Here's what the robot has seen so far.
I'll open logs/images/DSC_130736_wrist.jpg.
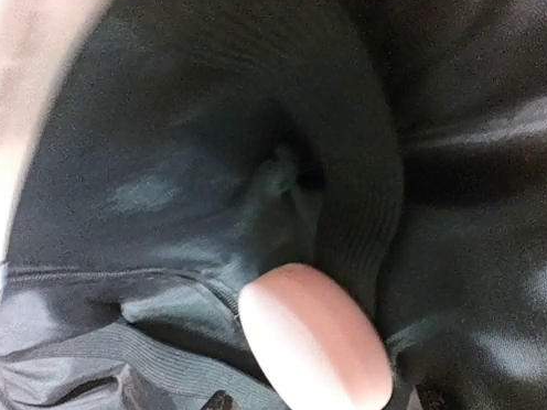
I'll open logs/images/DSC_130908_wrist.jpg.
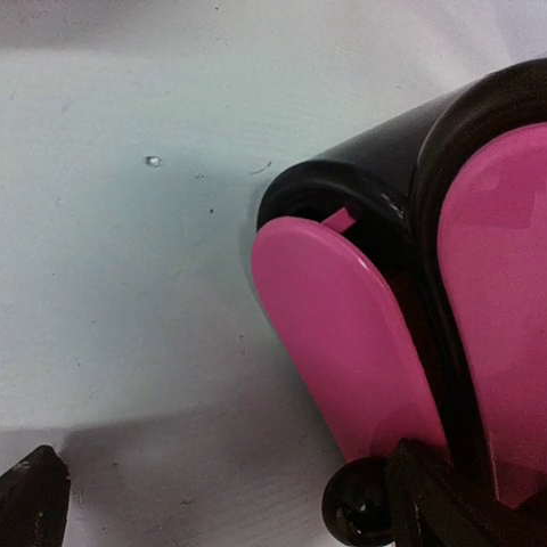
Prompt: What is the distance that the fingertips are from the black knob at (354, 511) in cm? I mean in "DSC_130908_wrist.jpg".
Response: About 4 cm

